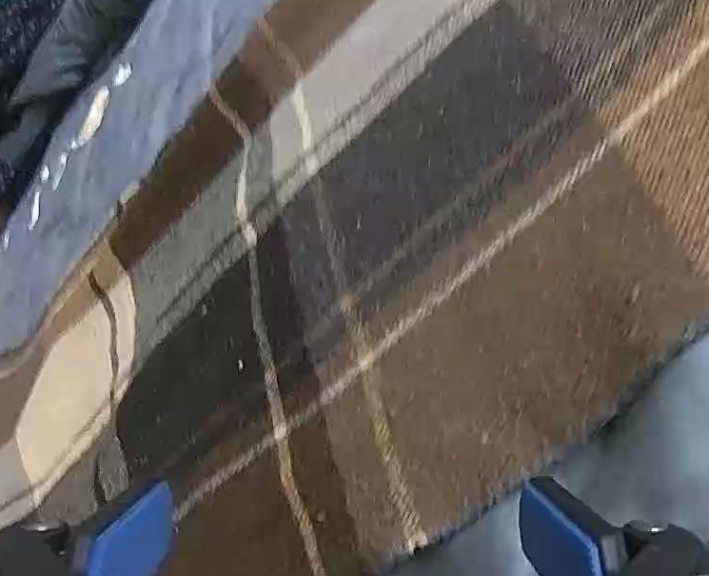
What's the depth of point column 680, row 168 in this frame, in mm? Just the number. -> 165
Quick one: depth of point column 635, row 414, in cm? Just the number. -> 16
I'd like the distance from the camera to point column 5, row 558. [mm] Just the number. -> 83
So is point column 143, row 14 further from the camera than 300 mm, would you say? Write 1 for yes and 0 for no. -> 1
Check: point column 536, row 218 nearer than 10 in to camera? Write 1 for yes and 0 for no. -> 1
